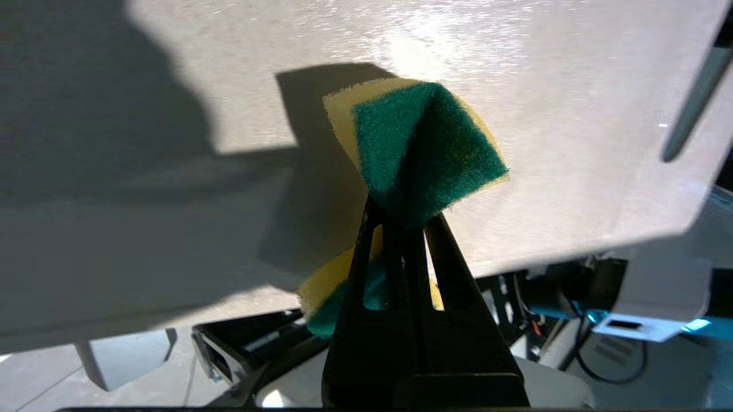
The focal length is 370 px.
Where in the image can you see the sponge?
(421, 143)

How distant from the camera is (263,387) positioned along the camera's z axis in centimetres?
38.4
